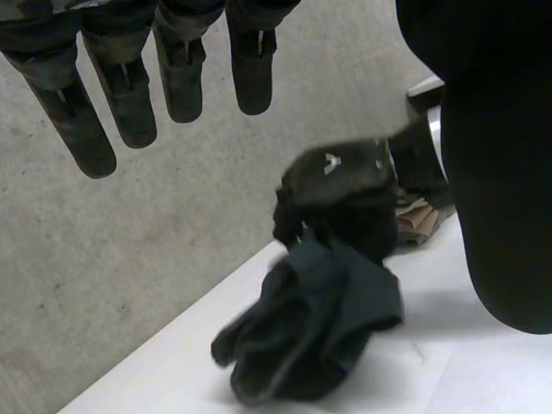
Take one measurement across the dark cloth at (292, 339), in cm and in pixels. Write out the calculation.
Actual size: about 19.3 cm
Edge pixels: (238, 396), (369, 260)
Apparent size = sqrt((369 - 238)^2 + (396 - 260)^2) = 189 px
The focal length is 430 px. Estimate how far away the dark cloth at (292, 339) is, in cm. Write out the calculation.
Depth = focal length * actual size / apparent size = 430 * 19.3 / 189 = 43.9 cm
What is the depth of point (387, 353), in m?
0.461
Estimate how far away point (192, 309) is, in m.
0.837
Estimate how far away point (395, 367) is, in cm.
43.4
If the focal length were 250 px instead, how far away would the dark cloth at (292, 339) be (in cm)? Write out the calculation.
Depth = focal length * actual size / apparent size = 250 * 19.3 / 189 = 25.5 cm
